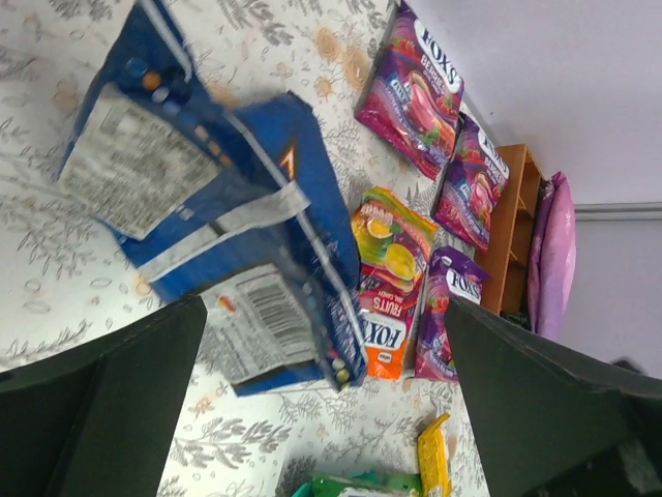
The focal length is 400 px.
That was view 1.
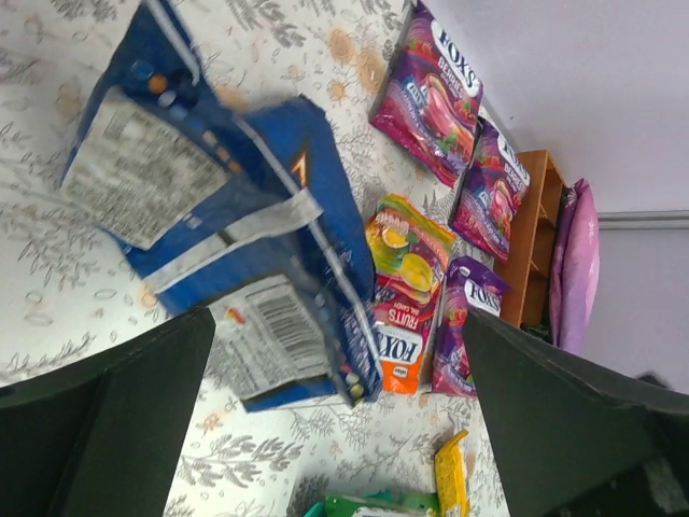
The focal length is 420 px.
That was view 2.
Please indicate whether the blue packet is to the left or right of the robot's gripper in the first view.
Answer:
left
